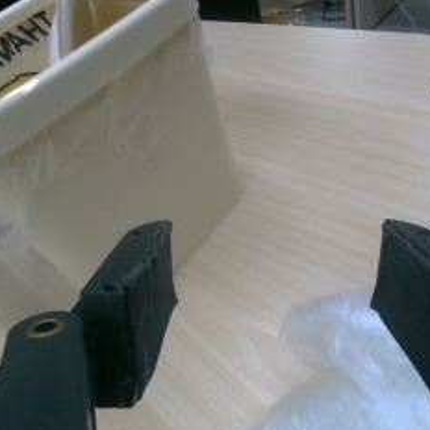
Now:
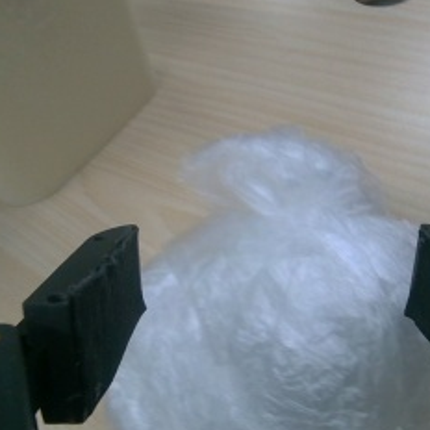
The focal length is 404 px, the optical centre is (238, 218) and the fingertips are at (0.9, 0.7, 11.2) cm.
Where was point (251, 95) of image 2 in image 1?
[337, 206]
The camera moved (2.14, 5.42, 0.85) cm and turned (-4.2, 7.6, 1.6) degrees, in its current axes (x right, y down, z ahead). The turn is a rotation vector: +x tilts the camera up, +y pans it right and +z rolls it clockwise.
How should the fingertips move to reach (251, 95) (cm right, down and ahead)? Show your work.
In image 1: (337, 206)
Lens distortion: small
With the camera's turn undone = (337, 206) rotated by (4.2, -7.6, -1.6) degrees = (281, 175)
Disparity in y = 175 - 95 = 80 px
Pixels from centre = 175 - 218 = -43 px
Depth = (focal length * move down - pixels from centre * move ahead) / disparity = (404 * 5.42 - (-43) * 0.85) / 80 = (2189.68 - (-36.55)) / 80 = 2226.23 / 80 = 27.8 cm
Right of the camera = (x - centre x) * depth / focal length = (251 - 238) * 27.8 / 404 = 0.9 cm
Down from the camera = (y - centre y) * depth / focal length = (95 - 218) * 27.8 / 404 = -8.5 cm
Offset = (right, down, depth) - fingertips = (0.9, -8.5, 27.8) - (0.9, 0.7, 11.2) = (0.0, -9.2, 16.6) cm
If I closed now, would that point be between the fingertips? no
